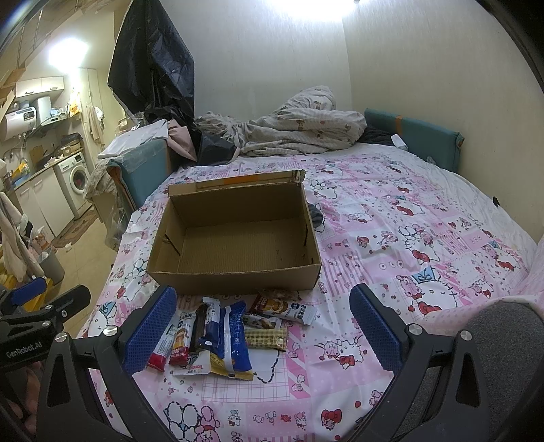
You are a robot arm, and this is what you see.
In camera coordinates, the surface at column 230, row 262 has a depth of 0.415 m.
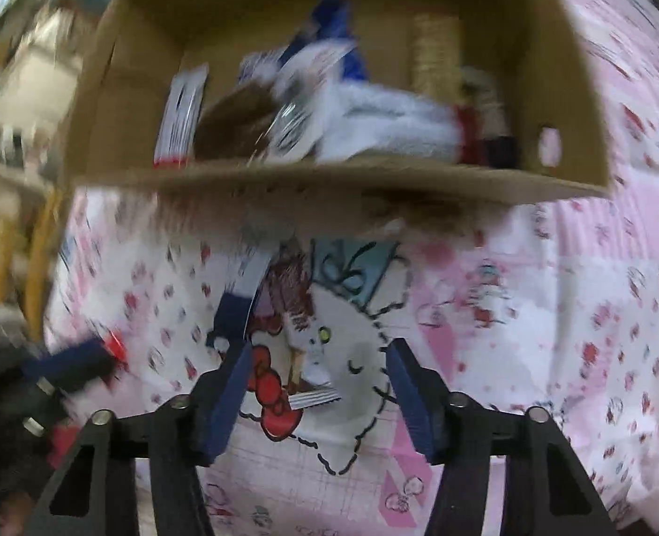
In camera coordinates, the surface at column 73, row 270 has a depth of 0.228 m.
